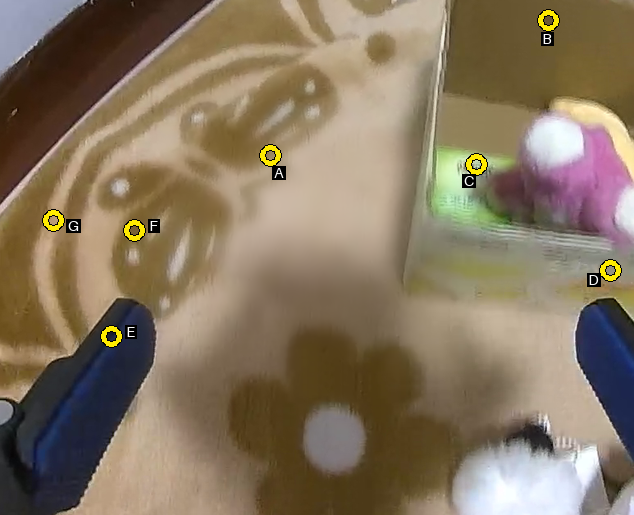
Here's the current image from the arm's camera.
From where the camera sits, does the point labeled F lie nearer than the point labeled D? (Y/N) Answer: N
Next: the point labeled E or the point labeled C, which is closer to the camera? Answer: The point labeled E
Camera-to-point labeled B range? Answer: About 23.5 cm
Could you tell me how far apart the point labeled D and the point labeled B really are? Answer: About 14.4 cm
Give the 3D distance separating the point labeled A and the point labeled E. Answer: About 24.6 cm
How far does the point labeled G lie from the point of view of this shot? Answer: About 32.8 cm
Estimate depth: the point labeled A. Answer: About 32.7 cm
